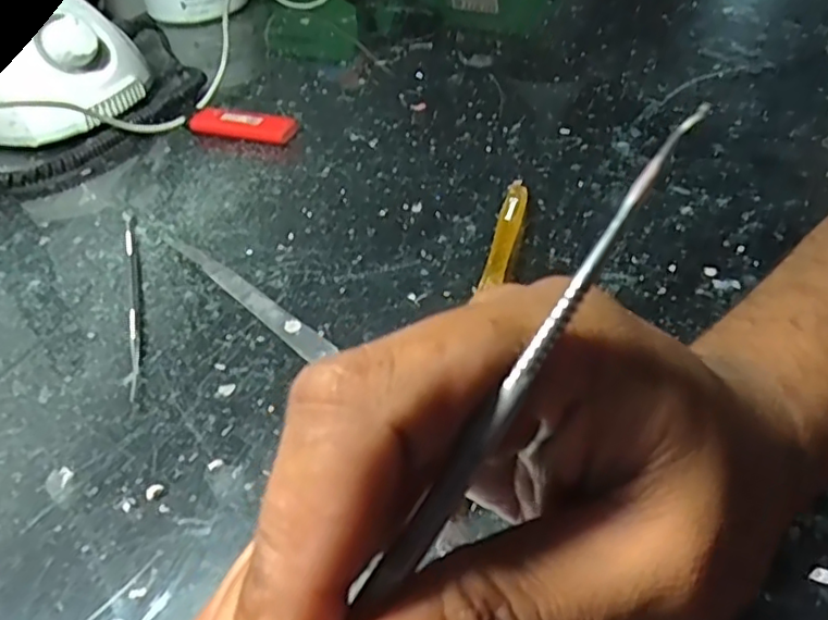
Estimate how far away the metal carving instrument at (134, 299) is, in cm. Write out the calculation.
Edges: (132, 218), (135, 400)
Physical size ≈ 8.7 cm
Size in the image = √((135 − 132)² + (400 − 218)²) = 182 px
Focal length ≈ 660 px
Distance = focal length × physical size / size in the image = 660 × 8.7 / 182 = 31.5 cm
